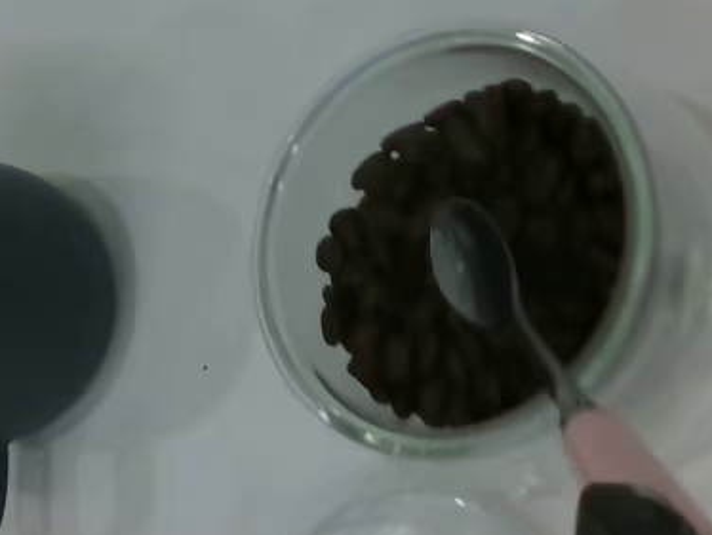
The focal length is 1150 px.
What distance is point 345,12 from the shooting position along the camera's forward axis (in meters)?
0.354

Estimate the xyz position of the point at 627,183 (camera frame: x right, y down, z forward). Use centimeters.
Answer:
(5.3, -1.7, 23.5)

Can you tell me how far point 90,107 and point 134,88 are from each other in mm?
21

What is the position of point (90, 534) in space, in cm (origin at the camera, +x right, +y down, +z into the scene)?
(-8.5, 8.6, 37.0)

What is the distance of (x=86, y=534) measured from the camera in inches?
14.59

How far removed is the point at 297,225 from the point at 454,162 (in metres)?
0.042

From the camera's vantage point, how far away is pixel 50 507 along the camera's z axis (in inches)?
14.97

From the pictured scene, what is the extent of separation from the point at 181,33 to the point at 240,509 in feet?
0.524

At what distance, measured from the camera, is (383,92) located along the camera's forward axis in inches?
10.69

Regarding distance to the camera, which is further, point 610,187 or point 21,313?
point 21,313

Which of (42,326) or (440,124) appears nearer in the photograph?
(440,124)

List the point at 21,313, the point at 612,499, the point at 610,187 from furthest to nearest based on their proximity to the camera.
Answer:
the point at 21,313 > the point at 610,187 > the point at 612,499

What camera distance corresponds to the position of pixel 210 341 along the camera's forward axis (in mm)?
358

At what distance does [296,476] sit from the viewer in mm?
334

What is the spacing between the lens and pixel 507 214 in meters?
0.245

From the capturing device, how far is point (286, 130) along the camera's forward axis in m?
0.357

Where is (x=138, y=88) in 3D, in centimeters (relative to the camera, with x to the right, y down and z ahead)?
(-7.5, -6.2, 39.3)

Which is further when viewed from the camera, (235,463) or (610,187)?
(235,463)

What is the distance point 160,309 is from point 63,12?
0.416 feet

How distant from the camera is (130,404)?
370mm

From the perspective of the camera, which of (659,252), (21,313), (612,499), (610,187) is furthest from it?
(21,313)

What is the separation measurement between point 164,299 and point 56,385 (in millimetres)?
44

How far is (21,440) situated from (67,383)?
0.041m
